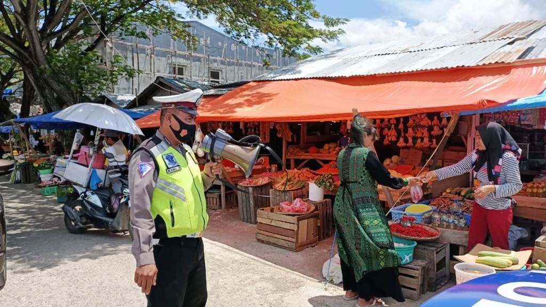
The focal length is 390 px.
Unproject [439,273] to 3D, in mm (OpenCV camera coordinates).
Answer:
(2038, 1472, 4836)

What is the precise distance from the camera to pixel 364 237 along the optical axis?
13.2ft

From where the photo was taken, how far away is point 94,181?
7.43m

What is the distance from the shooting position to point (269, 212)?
263 inches

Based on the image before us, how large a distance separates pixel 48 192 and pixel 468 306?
12.5m

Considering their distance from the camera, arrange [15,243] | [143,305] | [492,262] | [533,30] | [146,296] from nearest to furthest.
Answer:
[146,296]
[492,262]
[143,305]
[15,243]
[533,30]

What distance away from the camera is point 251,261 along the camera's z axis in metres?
5.84

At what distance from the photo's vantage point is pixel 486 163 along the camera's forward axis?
431 cm

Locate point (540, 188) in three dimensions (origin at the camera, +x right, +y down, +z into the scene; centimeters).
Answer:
(381, 49, 562)

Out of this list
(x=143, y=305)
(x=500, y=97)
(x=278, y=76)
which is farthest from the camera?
(x=278, y=76)

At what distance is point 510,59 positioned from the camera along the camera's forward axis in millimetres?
6449

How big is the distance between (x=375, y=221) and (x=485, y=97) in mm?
2598

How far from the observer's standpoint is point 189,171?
108 inches

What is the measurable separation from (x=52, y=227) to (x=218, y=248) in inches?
147

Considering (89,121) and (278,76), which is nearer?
(89,121)

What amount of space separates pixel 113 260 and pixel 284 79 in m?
5.74

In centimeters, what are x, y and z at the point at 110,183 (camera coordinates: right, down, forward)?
(-307, 57, 742)

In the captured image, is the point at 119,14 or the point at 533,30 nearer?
the point at 533,30

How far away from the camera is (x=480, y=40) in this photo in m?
8.23

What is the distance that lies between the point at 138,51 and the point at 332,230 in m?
18.5

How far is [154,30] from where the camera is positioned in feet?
48.8

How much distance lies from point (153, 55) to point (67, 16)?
27.8ft
